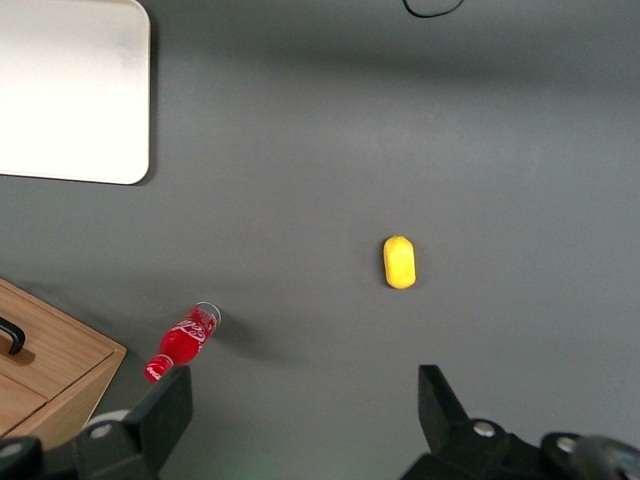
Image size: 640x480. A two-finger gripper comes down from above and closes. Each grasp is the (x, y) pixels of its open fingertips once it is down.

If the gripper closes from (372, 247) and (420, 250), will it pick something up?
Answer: Yes

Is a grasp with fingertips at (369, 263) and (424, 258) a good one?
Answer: Yes

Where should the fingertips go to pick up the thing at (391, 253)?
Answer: [[377, 262], [416, 259]]

